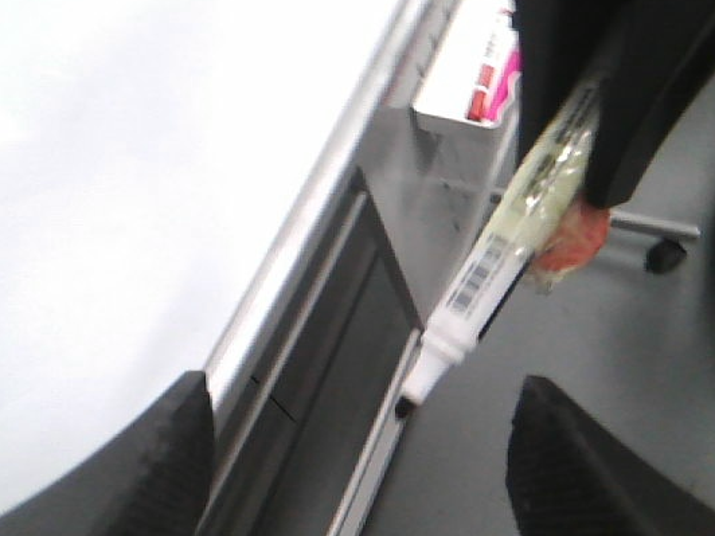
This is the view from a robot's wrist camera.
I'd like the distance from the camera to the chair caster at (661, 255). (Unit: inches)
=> 47.5 in
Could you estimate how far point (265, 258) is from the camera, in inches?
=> 15.5 in
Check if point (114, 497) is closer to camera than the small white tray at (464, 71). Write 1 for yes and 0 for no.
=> 1
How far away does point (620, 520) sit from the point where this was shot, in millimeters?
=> 76 mm
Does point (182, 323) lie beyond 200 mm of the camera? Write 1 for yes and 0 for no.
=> 1
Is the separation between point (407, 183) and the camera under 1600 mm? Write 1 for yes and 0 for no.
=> 1
